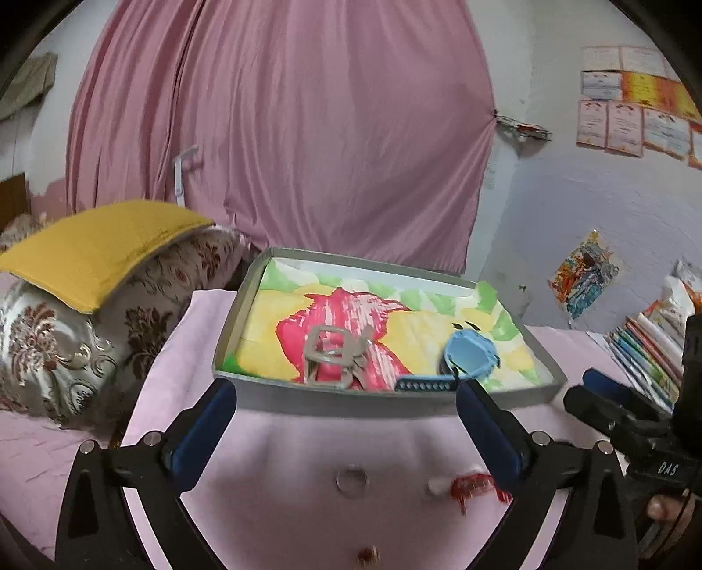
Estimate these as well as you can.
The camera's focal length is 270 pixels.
<question>If I'm looking through this camera, how far away is the blue watch at <467, 355>? (Unit: meters) Roughly is fine. Just the number.</question>
<answer>0.24</answer>
<question>What is the distance between the camera and the pink curtain at <281, 123>? (Unit: meters) Roughly is fine. Just the number.</question>
<answer>1.00</answer>
<question>What depth does the camera see the grey tray at <307, 397> at? (Unit: meters) Roughly is fine. Just the number.</question>
<answer>0.17</answer>
<question>Assess if the spot at <244, 166> is at a larger distance from the camera than the spot at <319, 370>.</question>
<answer>Yep.</answer>
